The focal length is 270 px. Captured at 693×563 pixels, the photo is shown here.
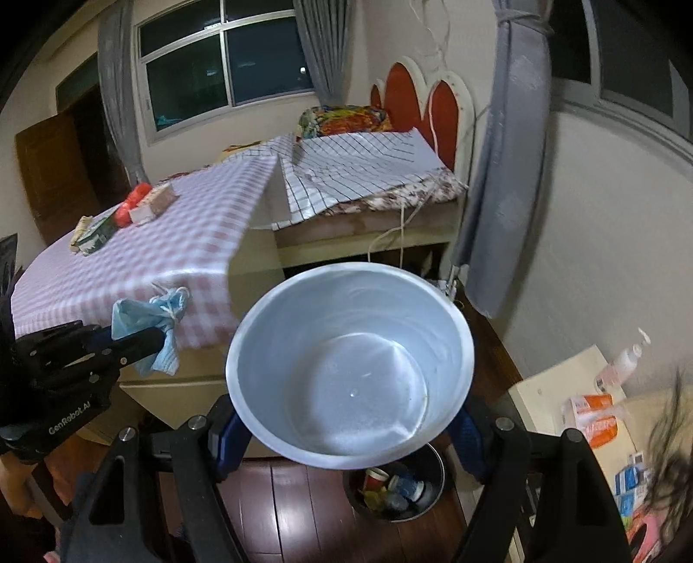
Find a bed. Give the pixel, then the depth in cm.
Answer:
[368, 173], 103.8 cm

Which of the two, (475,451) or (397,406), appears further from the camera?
(397,406)

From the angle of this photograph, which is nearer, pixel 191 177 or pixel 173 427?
pixel 173 427

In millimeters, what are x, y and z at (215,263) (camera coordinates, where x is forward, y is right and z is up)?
(226, -125, 32)

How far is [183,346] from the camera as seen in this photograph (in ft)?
0.847

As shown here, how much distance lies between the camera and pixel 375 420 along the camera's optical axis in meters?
0.108

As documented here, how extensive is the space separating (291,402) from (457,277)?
3.869 feet

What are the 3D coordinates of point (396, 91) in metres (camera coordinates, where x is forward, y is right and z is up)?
(1.172, 0.274, 1.186)

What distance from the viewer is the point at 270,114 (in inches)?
70.65

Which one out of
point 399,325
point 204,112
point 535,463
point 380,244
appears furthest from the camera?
point 204,112

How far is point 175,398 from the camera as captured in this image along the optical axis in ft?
1.190

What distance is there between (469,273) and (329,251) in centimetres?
51.3

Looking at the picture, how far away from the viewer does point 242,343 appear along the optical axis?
9.1cm

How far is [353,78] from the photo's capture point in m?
1.665

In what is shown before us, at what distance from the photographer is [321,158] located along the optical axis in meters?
1.328

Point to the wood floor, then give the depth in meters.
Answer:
[295, 511], 0.585 meters

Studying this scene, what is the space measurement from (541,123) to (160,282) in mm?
722

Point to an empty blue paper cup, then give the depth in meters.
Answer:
(351, 367), 0.123 meters

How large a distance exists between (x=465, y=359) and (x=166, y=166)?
2715 millimetres

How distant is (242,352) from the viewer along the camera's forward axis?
0.296ft
